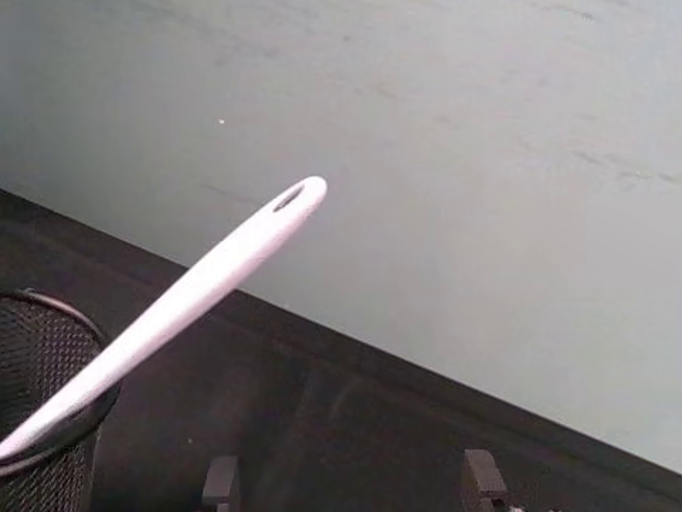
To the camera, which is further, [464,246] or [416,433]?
[464,246]

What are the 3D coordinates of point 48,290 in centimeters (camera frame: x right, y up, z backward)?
(-19.8, -2.3, -36.6)

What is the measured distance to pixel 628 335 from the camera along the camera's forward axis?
674mm

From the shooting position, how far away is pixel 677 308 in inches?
25.53

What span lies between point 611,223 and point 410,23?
1.031 feet

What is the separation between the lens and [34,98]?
2.559 ft

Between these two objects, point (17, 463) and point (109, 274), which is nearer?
point (17, 463)

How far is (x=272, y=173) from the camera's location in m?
0.721

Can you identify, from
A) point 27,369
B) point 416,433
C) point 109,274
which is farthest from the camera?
point 109,274

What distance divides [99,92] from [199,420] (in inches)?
23.41

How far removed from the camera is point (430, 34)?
61.6cm

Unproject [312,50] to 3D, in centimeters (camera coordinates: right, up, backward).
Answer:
(-3.4, 24.1, -65.5)

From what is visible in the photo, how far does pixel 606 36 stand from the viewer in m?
0.574

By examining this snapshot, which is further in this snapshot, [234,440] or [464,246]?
[464,246]

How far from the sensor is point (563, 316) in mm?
686

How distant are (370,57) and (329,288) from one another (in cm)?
29.8

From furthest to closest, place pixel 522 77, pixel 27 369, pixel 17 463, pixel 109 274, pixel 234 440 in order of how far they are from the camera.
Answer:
pixel 522 77
pixel 109 274
pixel 234 440
pixel 27 369
pixel 17 463

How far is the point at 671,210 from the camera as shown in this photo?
614 millimetres

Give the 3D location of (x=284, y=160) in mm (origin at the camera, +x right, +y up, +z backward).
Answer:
(-73, 121, -711)

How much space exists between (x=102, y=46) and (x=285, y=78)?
0.855 feet

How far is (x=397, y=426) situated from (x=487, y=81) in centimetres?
42.1

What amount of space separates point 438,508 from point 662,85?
494 millimetres

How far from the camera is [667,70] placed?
571 millimetres
